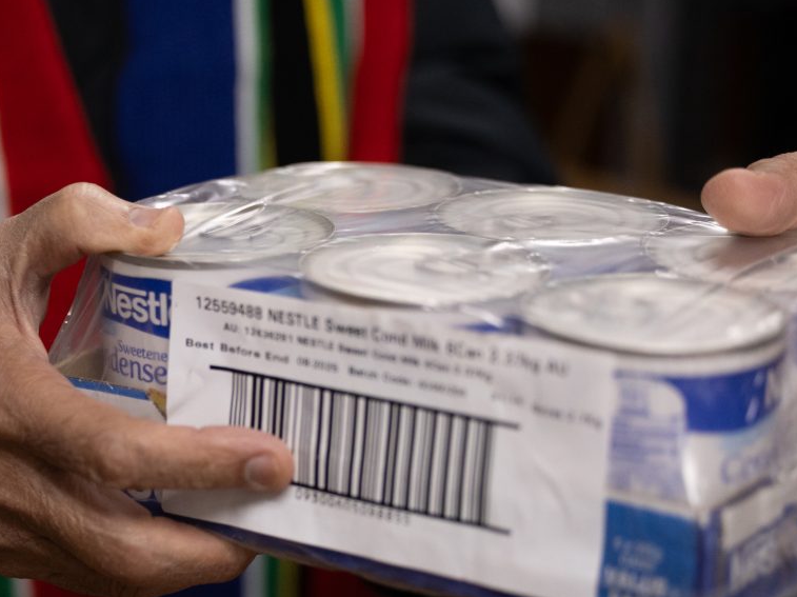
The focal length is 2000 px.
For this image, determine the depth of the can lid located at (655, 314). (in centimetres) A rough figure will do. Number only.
58
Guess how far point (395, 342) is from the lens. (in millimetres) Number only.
587
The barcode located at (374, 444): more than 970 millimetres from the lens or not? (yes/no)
No.
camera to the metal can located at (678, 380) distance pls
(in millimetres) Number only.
553
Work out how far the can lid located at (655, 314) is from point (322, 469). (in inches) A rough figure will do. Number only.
4
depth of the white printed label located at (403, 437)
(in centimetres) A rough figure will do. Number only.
60
